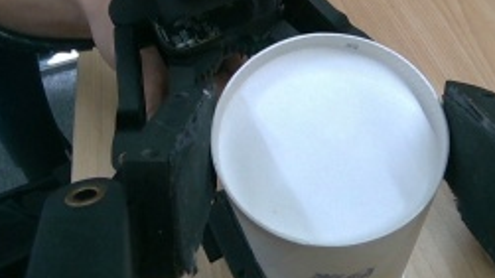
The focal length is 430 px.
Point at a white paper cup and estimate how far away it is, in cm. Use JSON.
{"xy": [330, 131], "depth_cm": 8.8}
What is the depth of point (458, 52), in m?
0.335
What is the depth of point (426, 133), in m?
0.088
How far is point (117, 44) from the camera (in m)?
0.163
